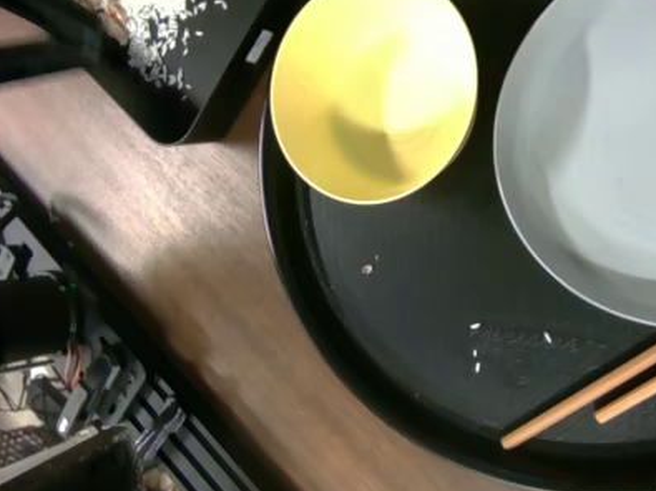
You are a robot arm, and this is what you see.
What depth does the camera see the point at (550, 173) at? Reply in plain English.
Seen from the camera, the point at (550, 173) lies at a depth of 28.0 centimeters.

What depth does the camera see the point at (625, 0) at? Reply in plain English.
Seen from the camera, the point at (625, 0) lies at a depth of 25.7 centimeters.

What depth does the camera see the point at (268, 138) at? Reply in plain English.
Seen from the camera, the point at (268, 138) lies at a depth of 35.9 centimeters.

What depth does the camera see the point at (314, 9) at? Reply in plain English.
Seen from the camera, the point at (314, 9) lies at a depth of 30.0 centimeters.

What depth does the camera see the point at (585, 246) at? Reply in plain English.
Seen from the camera, the point at (585, 246) lies at a depth of 27.2 centimeters.

What depth does the camera see the point at (575, 413) at? Reply in plain English.
Seen from the camera, the point at (575, 413) lies at a depth of 28.2 centimeters.

Distance of the point at (241, 296) from the lens? Reply in plain English.
The depth of the point at (241, 296) is 40.0 centimeters.

